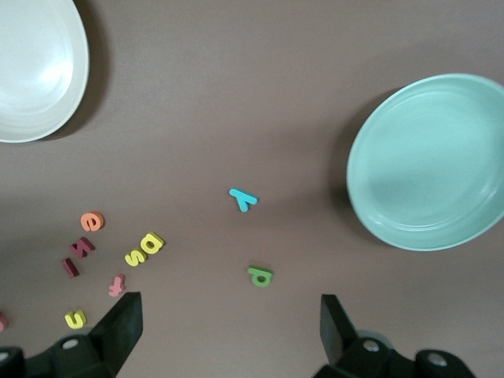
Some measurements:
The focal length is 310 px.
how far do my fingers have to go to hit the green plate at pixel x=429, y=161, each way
Right 21.6 cm, up 7.0 cm, forward 19.4 cm.
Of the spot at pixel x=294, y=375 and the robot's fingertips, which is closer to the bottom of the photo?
The spot at pixel x=294, y=375.
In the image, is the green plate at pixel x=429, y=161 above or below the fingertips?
Above.
